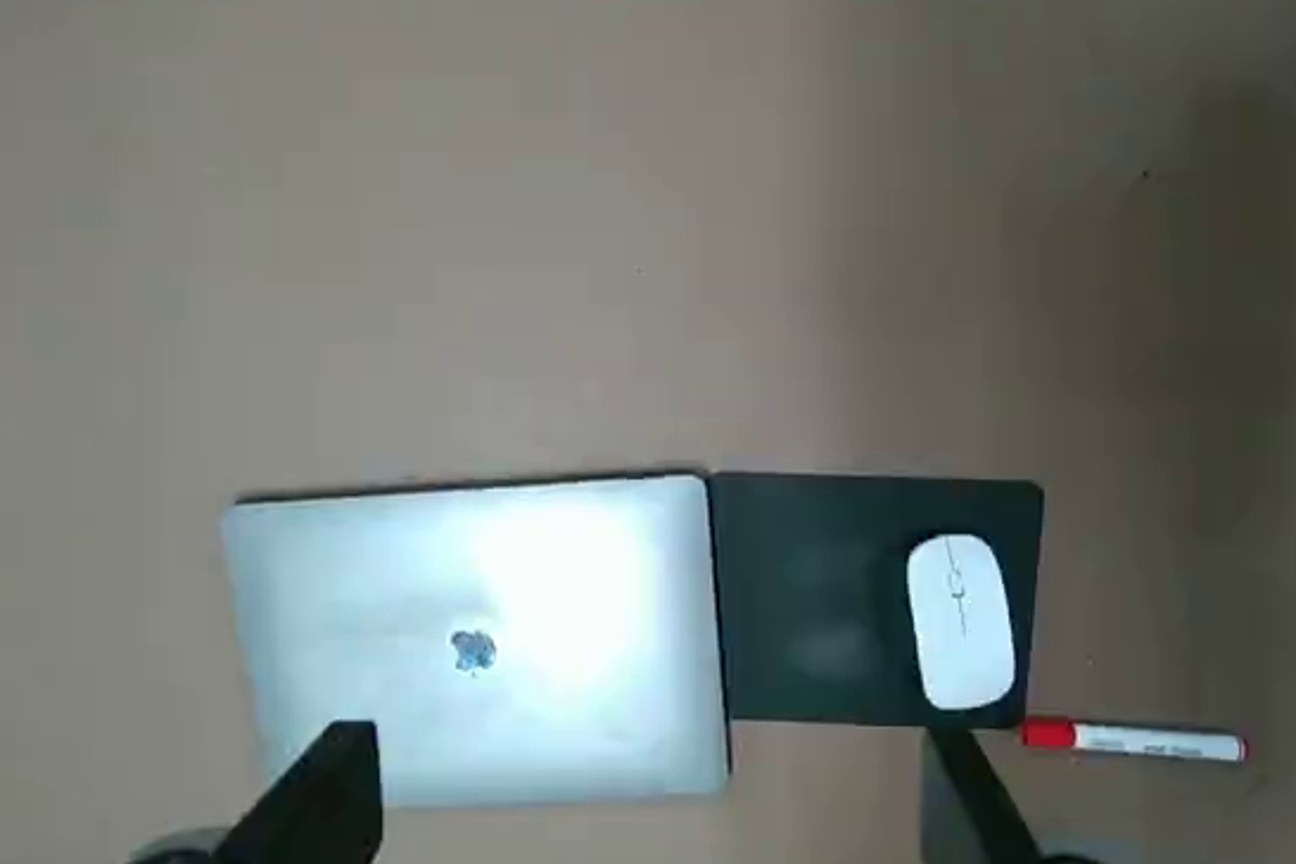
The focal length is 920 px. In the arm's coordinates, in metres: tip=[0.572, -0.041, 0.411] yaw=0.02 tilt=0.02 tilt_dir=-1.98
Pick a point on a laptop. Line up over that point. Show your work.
Laptop: at (521, 634)
Going straight down, the gripper lands at: (709, 422)
Error right in the image ~ -0.119 m
Error up in the image ~ -0.133 m
Image right, in the arm's axes = (cos(yaw), sin(yaw)) = (cos(0.02), sin(0.02)) = (1.000, 0.020)
Image up, in the arm's axes = (-sin(yaw), cos(yaw)) = (-0.020, 1.000)
Move = error right * image right + error up * image up = -0.119 * (1.000, 0.020) + (-0.133) * (-0.020, 1.000) = (-0.116, -0.135) m
Target = tip + move = (0.572, -0.041) + (-0.116, -0.135) = (0.456, -0.176) m
Distance to move = sqrt((-0.116)**2 + (-0.135)**2) = 0.178 m
Already lined up (within 0.02 m)? 0.178 >= 0.02, so no
